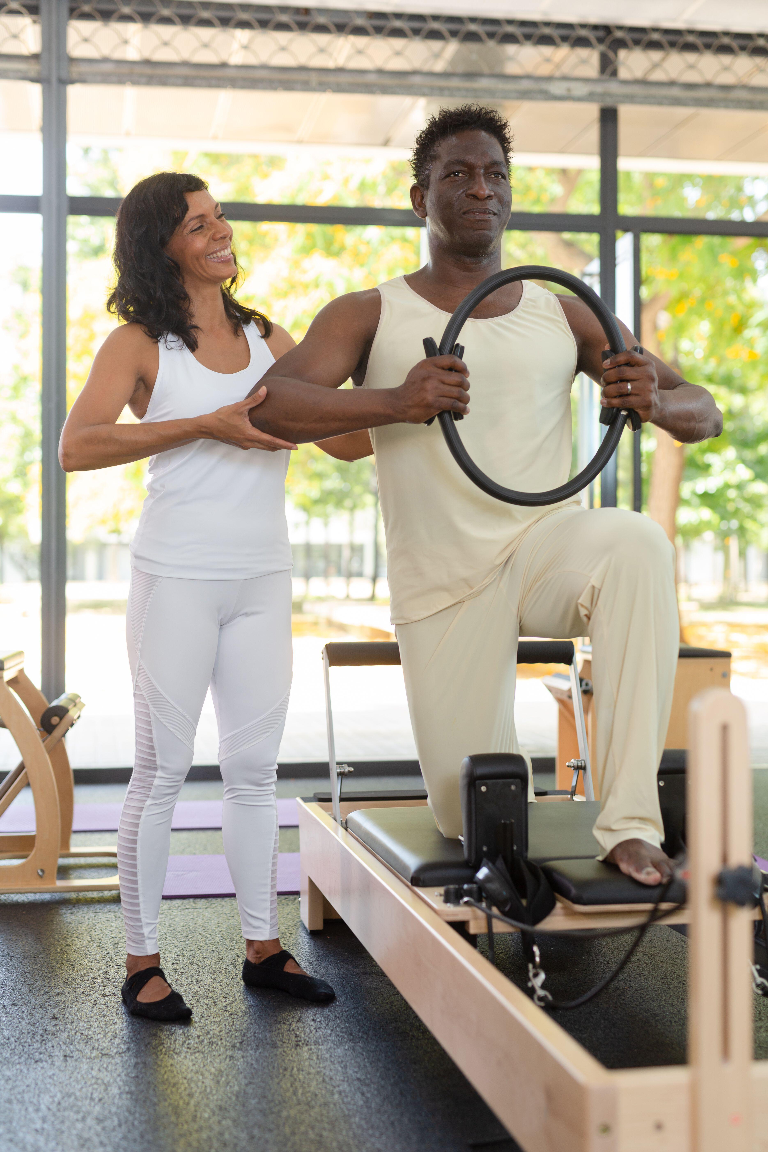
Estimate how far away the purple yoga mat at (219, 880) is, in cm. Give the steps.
Opposite edges: (165, 876), (299, 873)
Physical size: about 37.0 cm
Size in pixels = sqrt((299 - 165)^2 + (876 - 873)^2) = 134 px
Focal length: about 1080 px
Depth = focal length * physical size / size in pixels = 1080 * 37.0 / 134 = 298.2 cm
